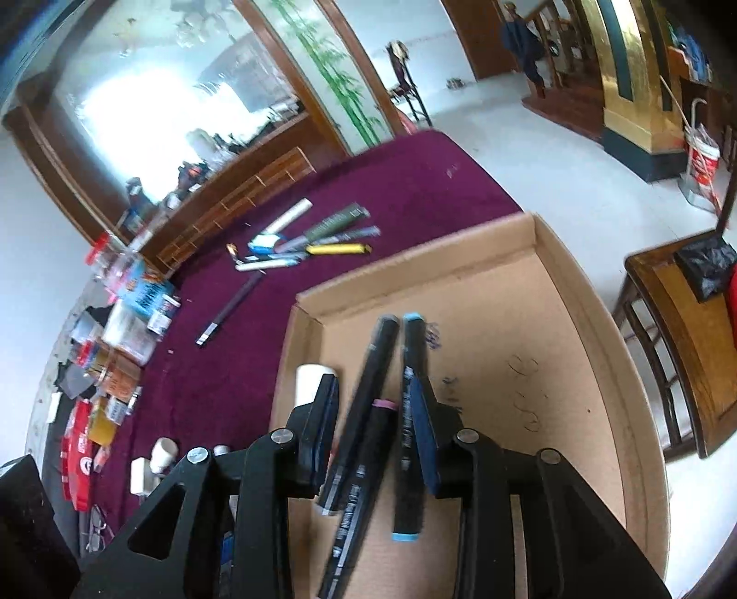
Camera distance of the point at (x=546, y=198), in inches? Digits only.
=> 47.9
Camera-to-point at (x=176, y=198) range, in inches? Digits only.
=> 41.7
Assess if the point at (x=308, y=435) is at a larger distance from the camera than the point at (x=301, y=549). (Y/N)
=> N
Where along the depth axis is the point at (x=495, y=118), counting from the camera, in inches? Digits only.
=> 80.1
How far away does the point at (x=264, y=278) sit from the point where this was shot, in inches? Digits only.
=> 14.5
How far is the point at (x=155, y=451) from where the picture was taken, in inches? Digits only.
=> 9.2
